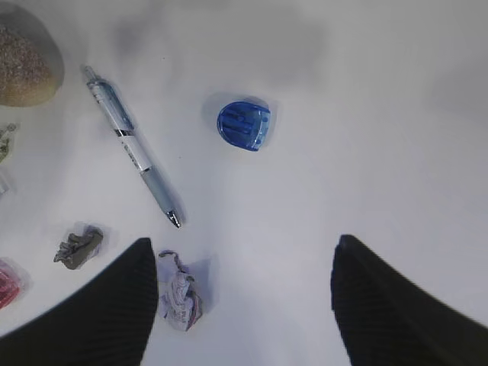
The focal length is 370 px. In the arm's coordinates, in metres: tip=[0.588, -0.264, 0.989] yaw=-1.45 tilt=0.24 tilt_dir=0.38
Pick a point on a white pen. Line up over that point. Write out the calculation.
White pen: pixel (101, 88)
Spot straight below the gripper: (251, 153)
Gap right in the image: about -0.121 m
Gap up in the image: about 0.053 m
Image right, in the arm's axes = (cos(yaw), sin(yaw)) = (cos(-1.45), sin(-1.45)) = (0.121, -0.993)
Image up, in the arm's axes = (-sin(yaw), cos(yaw)) = (0.993, 0.121)
Move = gap right * image right + gap up * image up = -0.121 * (0.121, -0.993) + 0.053 * (0.993, 0.121) = (0.038, 0.127) m
New position = tip + move = (0.588, -0.264) + (0.038, 0.127) = (0.626, -0.137) m
Length of the move = sqrt(0.038^2 + 0.127^2) = 0.133 m
Lined up before the move (within 0.02 m)? 0.133 >= 0.02, so no
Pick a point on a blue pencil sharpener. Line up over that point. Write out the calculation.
Blue pencil sharpener: pixel (242, 121)
Spot straight below the gripper: (251, 153)
Gap right in the image: about -0.007 m
Gap up in the image: about 0.028 m
Image right, in the arm's axes = (cos(yaw), sin(yaw)) = (cos(-1.45), sin(-1.45)) = (0.121, -0.993)
Image up, in the arm's axes = (-sin(yaw), cos(yaw)) = (0.993, 0.121)
Move = gap right * image right + gap up * image up = -0.007 * (0.121, -0.993) + 0.028 * (0.993, 0.121) = (0.027, 0.010) m
New position = tip + move = (0.588, -0.264) + (0.027, 0.010) = (0.615, -0.254) m
Length of the move = sqrt(0.027^2 + 0.010^2) = 0.029 m
Lined up before the move (within 0.02 m)? 0.029 >= 0.02, so no
